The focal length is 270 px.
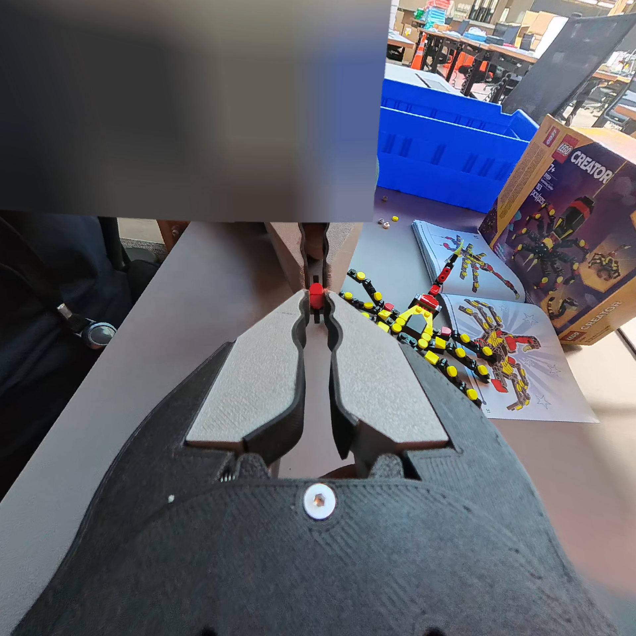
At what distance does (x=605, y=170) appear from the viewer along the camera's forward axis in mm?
220

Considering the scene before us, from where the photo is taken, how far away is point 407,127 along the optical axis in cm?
35.7

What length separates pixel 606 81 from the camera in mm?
3383

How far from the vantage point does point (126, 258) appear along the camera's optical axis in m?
0.777

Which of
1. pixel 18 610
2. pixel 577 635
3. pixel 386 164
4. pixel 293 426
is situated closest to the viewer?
pixel 577 635

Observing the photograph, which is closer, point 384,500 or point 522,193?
point 384,500

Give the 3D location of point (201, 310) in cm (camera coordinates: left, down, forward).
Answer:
(10.0, -0.6, 23.0)

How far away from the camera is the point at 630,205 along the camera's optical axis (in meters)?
0.202

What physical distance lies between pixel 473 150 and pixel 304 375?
42.8 centimetres

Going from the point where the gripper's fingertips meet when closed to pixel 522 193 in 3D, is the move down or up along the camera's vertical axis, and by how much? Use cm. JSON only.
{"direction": "up", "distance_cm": 12.9}

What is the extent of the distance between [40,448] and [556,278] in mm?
420

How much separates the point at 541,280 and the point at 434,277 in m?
0.105

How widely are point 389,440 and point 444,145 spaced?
1.416 feet

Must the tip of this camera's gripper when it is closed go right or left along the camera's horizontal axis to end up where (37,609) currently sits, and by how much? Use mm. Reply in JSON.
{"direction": "left", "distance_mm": 42}

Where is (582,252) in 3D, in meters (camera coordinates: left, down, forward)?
(-0.233, -0.058, 0.235)

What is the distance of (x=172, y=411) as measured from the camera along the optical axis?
0.232 ft

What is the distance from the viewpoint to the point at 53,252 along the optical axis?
225 millimetres

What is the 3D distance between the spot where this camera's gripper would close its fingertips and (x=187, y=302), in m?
0.139

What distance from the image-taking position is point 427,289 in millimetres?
292

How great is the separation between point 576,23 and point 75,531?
81.86 inches

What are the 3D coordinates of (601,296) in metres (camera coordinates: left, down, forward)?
(-0.233, -0.018, 0.219)

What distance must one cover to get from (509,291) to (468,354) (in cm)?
11.2

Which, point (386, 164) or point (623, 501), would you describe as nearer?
point (623, 501)

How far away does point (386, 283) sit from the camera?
0.287 metres

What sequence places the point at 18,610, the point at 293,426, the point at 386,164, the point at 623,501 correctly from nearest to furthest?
1. the point at 293,426
2. the point at 18,610
3. the point at 623,501
4. the point at 386,164

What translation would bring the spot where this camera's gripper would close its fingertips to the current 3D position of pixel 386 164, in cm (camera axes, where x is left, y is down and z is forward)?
(-10.4, -21.8, 25.0)

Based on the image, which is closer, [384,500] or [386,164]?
[384,500]
